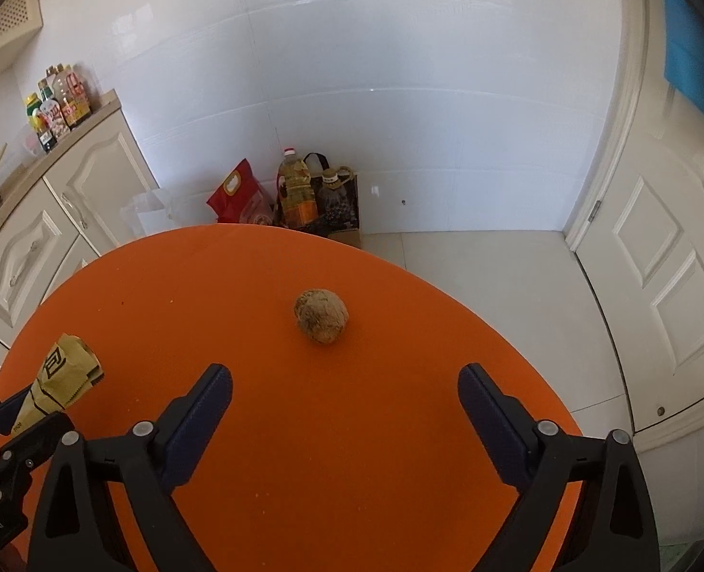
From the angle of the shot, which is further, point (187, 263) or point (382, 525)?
point (187, 263)

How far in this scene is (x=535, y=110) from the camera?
0.62m

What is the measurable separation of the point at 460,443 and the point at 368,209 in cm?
92.7

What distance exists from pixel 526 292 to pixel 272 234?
936 mm

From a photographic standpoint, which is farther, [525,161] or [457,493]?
[525,161]

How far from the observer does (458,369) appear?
116mm

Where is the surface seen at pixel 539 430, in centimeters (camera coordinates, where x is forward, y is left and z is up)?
(6.3, -5.3, -4.0)

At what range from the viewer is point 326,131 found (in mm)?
738

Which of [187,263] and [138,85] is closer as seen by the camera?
[187,263]

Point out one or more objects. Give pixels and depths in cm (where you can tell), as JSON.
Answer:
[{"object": "white door", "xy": [661, 280]}, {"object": "small brown crumpled ball", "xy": [321, 314], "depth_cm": 12.2}]

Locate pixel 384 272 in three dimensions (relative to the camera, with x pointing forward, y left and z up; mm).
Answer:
(150, -17, 7)

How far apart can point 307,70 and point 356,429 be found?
30.54 inches

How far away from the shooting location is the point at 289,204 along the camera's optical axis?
2.577ft

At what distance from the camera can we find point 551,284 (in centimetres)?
87.2

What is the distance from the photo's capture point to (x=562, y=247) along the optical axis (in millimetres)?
961

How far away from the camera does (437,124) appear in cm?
70.7

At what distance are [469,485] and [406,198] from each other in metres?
0.93

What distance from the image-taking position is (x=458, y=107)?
65.7 cm
